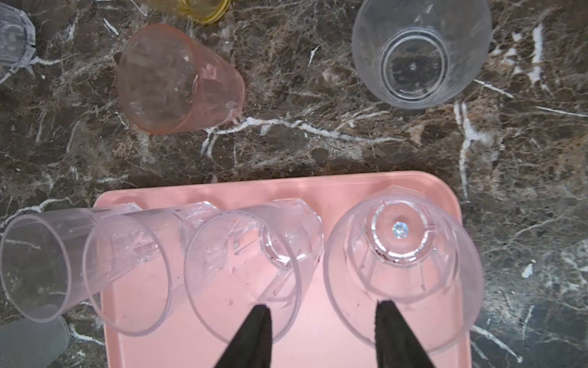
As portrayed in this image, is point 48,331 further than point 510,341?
Yes

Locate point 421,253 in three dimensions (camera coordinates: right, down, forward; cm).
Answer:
(10.5, 5.2, 23.2)

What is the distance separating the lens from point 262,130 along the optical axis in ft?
0.90

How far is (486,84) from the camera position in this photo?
0.20 meters

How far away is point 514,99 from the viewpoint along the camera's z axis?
0.19 metres

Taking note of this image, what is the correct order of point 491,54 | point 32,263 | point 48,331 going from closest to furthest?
point 491,54 → point 32,263 → point 48,331

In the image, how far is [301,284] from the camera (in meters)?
0.18

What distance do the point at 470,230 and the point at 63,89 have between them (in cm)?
46.1

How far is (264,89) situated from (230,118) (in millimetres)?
41

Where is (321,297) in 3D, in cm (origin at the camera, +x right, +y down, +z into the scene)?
(2.7, 9.7, 27.3)

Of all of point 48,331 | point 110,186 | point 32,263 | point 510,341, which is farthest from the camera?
point 48,331

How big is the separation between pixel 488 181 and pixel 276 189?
0.18 m

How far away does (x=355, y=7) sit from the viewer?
0.23 metres

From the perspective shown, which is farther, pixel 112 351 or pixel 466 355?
pixel 112 351

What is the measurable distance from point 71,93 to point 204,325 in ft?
1.04

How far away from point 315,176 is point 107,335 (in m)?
0.30

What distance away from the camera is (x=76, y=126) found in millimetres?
364

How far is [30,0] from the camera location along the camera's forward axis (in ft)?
1.20

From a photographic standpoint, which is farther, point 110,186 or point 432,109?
point 110,186

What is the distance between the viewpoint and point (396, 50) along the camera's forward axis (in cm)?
21.7

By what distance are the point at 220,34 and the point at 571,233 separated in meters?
0.34

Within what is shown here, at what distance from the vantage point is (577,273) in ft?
0.65

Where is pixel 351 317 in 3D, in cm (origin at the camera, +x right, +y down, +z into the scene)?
(3.5, 7.2, 17.2)
